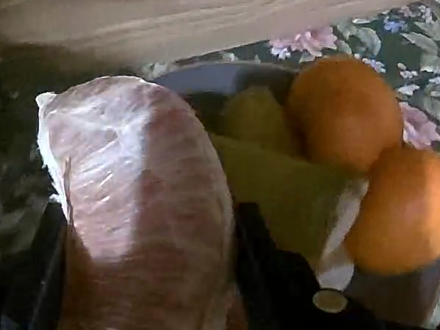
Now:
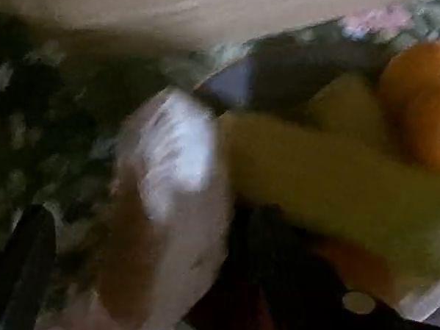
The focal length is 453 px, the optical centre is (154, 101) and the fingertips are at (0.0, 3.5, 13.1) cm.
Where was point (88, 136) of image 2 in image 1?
[26, 140]
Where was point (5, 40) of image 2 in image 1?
out of view
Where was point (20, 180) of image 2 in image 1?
out of view
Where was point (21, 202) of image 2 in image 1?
out of view
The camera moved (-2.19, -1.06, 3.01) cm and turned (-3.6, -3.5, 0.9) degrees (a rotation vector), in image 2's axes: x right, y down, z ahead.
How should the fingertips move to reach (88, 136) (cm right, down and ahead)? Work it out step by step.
In image 1: (26, 140)
Lens distortion: too large to triangulate
Depth by eye ≈ 20.5 cm
Right of the camera = (x − centre x) × depth / focal length = (88 − 154) × 20.5 / 453 = -3.0 cm
Down from the camera = (y − centre y) × depth / focal length = (136 − 101) × 20.5 / 453 = 1.6 cm
Offset = (right, down, depth) − fingertips = (-3.0, 1.6, 20.5) − (0.0, 3.5, 13.1) = (-3.0, -1.9, 7.4) cm
If I closed now, would that point be between the fingertips? no
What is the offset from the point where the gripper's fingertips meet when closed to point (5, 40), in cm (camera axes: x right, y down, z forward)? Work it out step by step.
In image 1: out of view, so can't triangulate
Depth by eye ≈ 16.4 cm
Right of the camera ≈ -5.6 cm
Down from the camera ≈ -2.3 cm
Offset = (right, down, depth) − fingertips = (-5.6, -2.3, 16.4) − (0.0, 3.5, 13.1) = (-5.6, -5.8, 3.3) cm
If I closed now, would that point be between the fingertips? no
